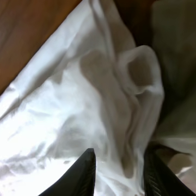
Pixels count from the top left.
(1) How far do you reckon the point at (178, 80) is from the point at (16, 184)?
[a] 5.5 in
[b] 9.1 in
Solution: [b] 9.1 in
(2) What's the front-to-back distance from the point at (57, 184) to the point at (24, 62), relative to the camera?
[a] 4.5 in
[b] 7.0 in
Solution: [a] 4.5 in
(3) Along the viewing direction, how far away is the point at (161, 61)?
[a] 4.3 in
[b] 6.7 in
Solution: [a] 4.3 in
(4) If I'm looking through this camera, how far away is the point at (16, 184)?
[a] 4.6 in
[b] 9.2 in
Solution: [b] 9.2 in
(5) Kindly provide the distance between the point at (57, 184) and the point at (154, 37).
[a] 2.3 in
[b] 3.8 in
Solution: [b] 3.8 in
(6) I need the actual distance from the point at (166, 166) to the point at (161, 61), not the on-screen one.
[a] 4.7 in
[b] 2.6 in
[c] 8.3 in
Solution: [b] 2.6 in
